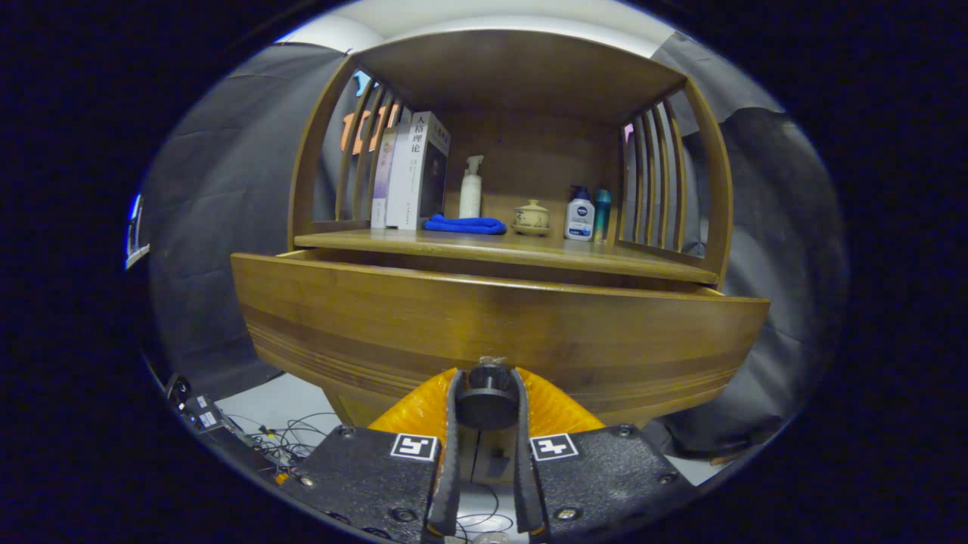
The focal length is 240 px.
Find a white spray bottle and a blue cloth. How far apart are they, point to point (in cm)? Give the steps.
White spray bottle: at (472, 180), depth ≈ 48.9 cm
Blue cloth: at (479, 225), depth ≈ 41.5 cm
Gap across the image ≈ 13.9 cm
Depth gap = 48.9 − 41.5 = 7.4 cm
Distance = √(gap across the image² + depth gap²) = √(13.9² + 7.4²) = 15.7 cm
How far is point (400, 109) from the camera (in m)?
0.399
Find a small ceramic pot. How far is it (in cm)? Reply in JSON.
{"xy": [529, 214], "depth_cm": 46.4}
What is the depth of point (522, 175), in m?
0.517
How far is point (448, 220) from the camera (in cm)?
41.8
